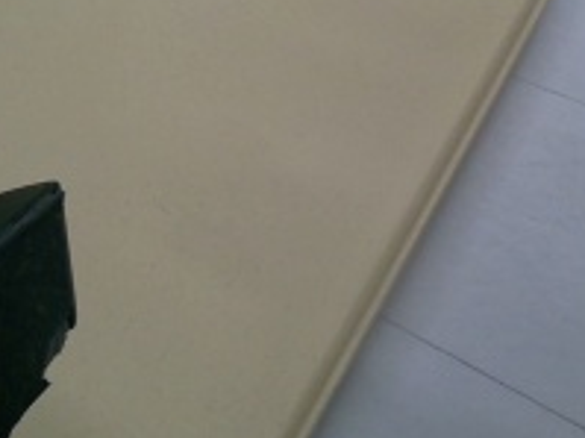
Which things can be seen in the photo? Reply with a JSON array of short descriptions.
["beige flat panel or tray with a raised edge", "pale grey surface with thin dark lines", "dark gripper part"]
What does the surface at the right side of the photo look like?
Pale bluish-grey with thin dark lines
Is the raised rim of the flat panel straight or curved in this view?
Straight
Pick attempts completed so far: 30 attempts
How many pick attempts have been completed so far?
30 attempts
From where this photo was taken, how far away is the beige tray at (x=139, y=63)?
24.9 centimetres.
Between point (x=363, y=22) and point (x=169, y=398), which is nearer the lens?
Point (x=169, y=398).
